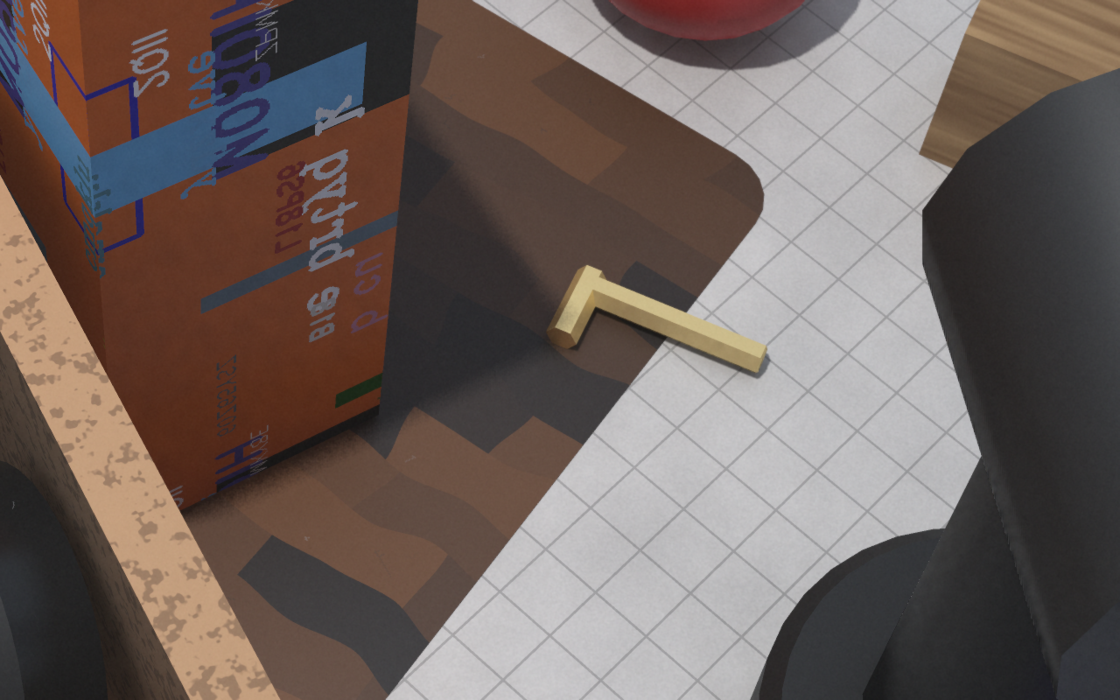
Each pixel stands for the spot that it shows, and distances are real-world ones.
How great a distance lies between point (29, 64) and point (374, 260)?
9.7 centimetres

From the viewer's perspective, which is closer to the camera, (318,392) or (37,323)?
(37,323)

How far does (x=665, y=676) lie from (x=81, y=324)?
0.486 ft

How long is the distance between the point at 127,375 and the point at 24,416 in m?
0.051

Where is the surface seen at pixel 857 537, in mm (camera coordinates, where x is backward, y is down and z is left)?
(-570, 42, -67)

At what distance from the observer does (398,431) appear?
0.571 meters

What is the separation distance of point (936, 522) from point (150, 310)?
193 mm

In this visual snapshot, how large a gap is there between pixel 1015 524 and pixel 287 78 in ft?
0.496

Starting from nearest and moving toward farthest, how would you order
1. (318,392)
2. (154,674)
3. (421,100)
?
(154,674) < (318,392) < (421,100)

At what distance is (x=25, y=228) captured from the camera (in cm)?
44.6

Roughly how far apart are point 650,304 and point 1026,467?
215mm

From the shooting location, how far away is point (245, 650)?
40.8 centimetres

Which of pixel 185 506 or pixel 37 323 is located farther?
pixel 185 506

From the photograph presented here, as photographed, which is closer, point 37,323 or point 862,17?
point 37,323

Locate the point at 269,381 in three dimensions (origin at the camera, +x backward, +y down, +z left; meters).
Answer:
(-0.530, 0.007, 0.061)

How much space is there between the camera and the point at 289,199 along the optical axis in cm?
47.8

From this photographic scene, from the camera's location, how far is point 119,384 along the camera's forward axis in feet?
1.629

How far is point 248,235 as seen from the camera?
1.576 feet

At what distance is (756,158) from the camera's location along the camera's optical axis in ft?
2.047

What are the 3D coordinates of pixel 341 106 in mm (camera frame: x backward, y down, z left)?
(-464, -45, 40)

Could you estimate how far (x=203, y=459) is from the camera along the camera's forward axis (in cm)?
54.1

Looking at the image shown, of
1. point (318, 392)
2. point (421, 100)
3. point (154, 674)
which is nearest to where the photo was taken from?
point (154, 674)

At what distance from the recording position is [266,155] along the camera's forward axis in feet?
1.516
